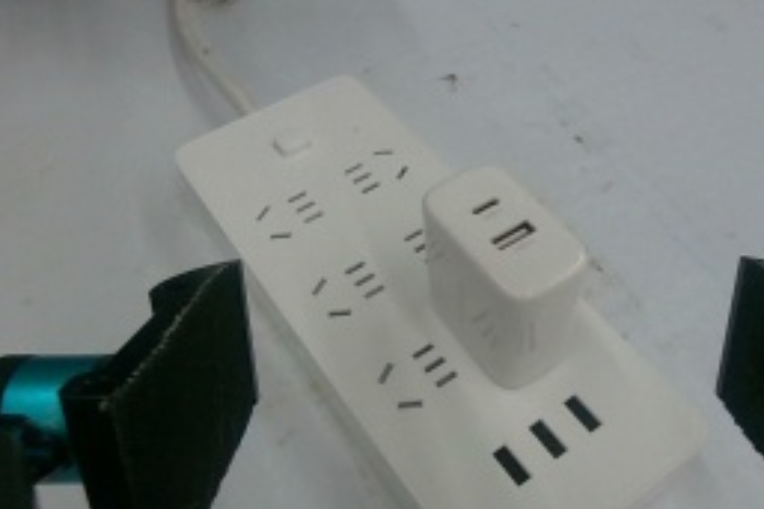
Question: the white charger block @ (503, 251), width
[millimetres]
Answer: 62mm

Question: Depth to the white charger block @ (503, 251), please. [millimetres]
Answer: 167mm

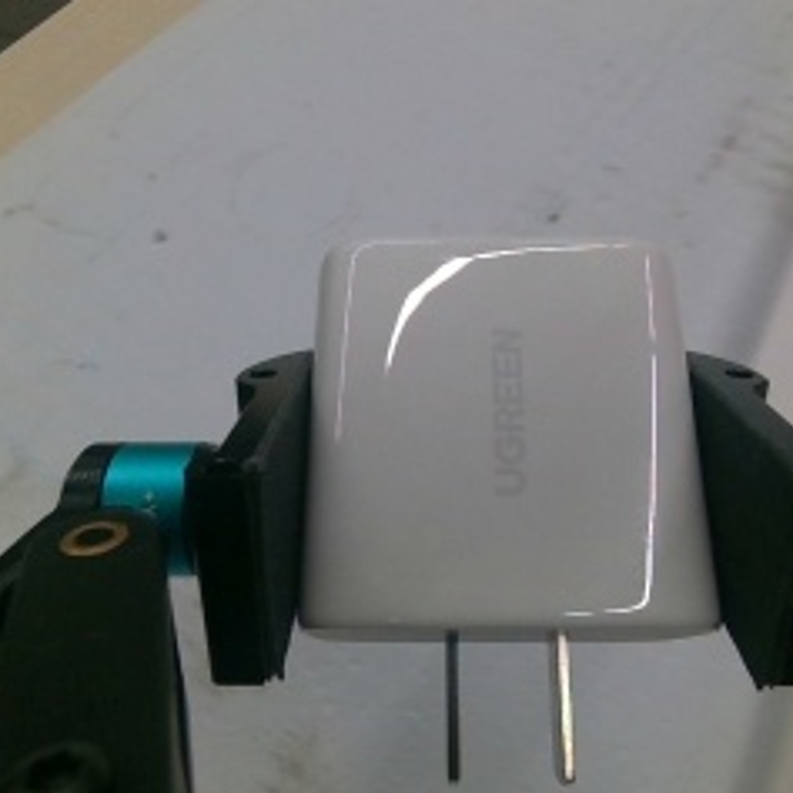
Question: the glossy white plug-in charger, width
[millimetres]
Answer: 49mm

Question: Depth to the glossy white plug-in charger, please. [millimetres]
Answer: 89mm

